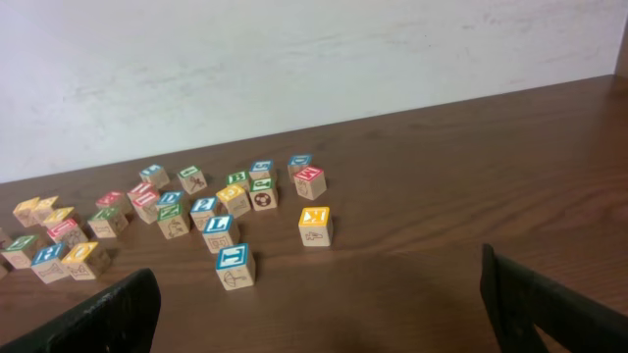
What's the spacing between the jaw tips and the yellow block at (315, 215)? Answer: about 24.6 cm
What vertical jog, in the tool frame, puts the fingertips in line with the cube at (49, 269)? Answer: down: 17.8 cm
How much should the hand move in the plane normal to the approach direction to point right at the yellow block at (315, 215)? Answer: right: 0.3 cm, down: 10.9 cm
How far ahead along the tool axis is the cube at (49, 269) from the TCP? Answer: about 21.1 cm
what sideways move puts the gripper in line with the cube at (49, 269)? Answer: left: 30.2 cm
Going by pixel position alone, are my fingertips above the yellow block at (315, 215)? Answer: no
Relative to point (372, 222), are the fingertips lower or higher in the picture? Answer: lower
